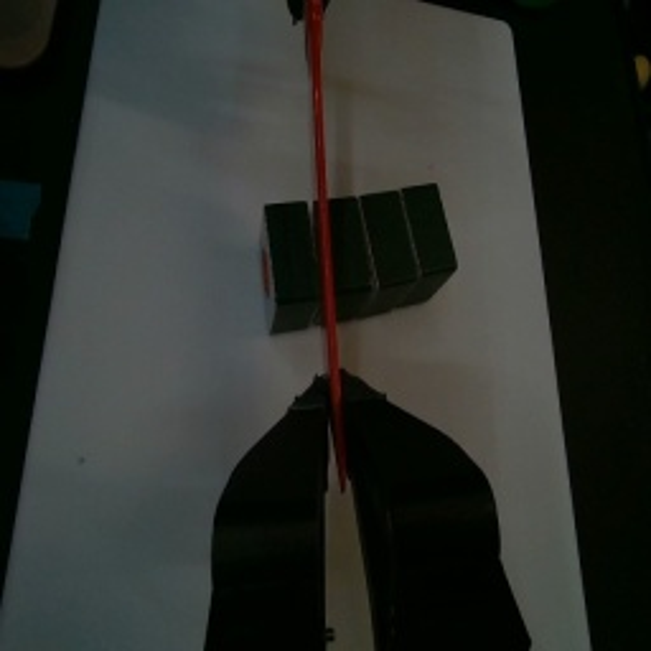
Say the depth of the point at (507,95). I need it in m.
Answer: Around 0.25 m.
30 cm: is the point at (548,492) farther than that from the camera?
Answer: No.
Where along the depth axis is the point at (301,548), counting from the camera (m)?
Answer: Around 0.07 m.
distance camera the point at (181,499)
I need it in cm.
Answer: Around 17 cm.
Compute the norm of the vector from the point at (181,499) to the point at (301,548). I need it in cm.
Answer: Around 12 cm.
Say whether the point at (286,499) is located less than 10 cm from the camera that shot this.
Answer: Yes.
